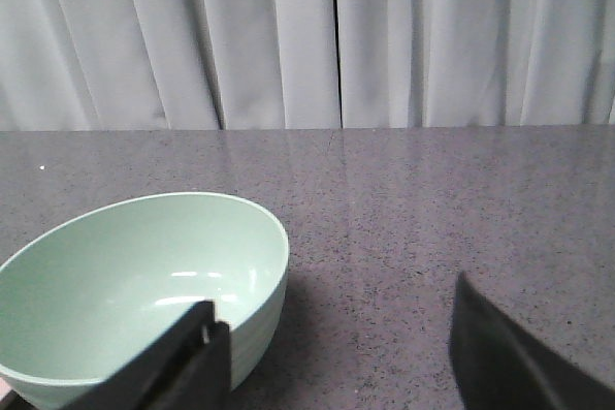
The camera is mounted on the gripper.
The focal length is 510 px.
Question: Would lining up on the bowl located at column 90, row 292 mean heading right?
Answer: No.

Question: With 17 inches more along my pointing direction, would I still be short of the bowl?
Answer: No.

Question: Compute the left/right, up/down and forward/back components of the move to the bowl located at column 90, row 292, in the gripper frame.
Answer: 7.6 inches left / 5.7 inches down / 10.0 inches forward.

